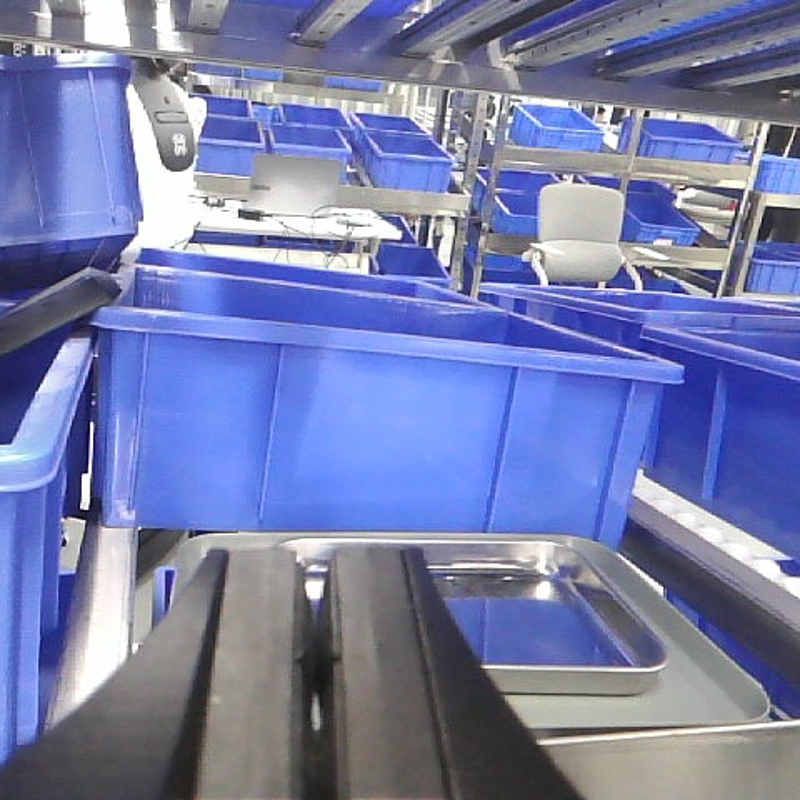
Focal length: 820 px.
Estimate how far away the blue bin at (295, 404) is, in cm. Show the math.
Actual span ≈ 45.4 cm
Endpoints: (99, 394), (647, 424)
Span in pixels = √((647 - 99)² + (424 - 394)²) = 549 px
Depth = focal length × actual span / span in pixels = 820 × 45.4 / 549 = 67.8 cm
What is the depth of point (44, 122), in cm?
82.1
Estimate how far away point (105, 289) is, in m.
0.624
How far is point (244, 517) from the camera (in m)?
0.661
